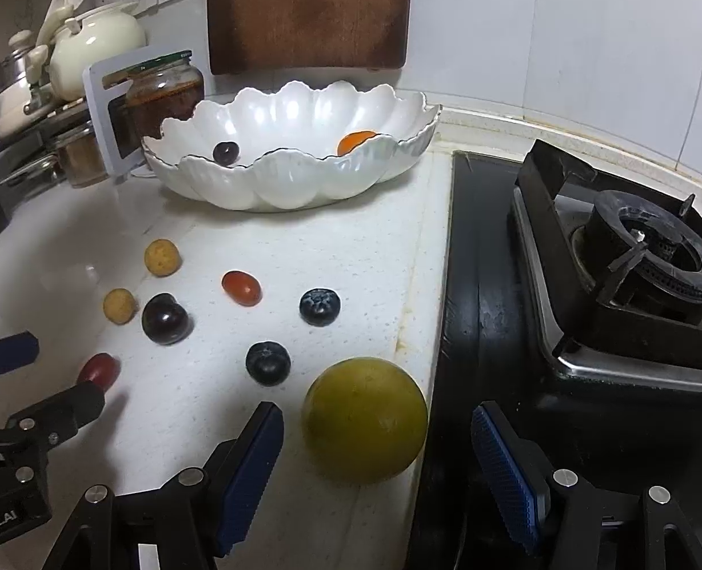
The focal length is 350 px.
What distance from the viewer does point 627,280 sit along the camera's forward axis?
0.538 feet

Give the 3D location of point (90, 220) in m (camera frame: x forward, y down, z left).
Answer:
(0.315, -0.079, 0.296)

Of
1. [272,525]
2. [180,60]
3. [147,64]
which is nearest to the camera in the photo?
[272,525]

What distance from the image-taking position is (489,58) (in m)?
0.340

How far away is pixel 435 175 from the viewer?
0.334 m

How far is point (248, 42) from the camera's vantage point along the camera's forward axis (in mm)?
368

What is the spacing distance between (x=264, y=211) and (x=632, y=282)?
0.871ft

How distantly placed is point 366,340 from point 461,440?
7.2 cm

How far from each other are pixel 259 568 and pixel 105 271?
24.9cm

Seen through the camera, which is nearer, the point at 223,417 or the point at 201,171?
the point at 223,417

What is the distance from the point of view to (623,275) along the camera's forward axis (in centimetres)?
13.5

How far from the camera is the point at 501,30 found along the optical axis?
31.0 cm

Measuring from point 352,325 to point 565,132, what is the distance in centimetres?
39.6

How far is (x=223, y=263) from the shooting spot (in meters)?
0.236

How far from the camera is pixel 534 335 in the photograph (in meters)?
0.173

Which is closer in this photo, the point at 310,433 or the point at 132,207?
the point at 310,433

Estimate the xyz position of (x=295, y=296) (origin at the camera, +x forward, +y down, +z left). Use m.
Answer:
(0.209, 0.006, 0.033)

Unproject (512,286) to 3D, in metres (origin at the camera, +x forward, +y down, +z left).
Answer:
(0.205, 0.000, -0.101)

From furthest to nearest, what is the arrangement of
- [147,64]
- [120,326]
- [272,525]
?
[147,64]
[120,326]
[272,525]

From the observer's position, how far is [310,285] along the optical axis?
0.706 feet

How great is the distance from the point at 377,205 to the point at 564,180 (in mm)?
160

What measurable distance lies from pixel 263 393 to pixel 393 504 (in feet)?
0.260

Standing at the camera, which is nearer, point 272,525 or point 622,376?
point 272,525
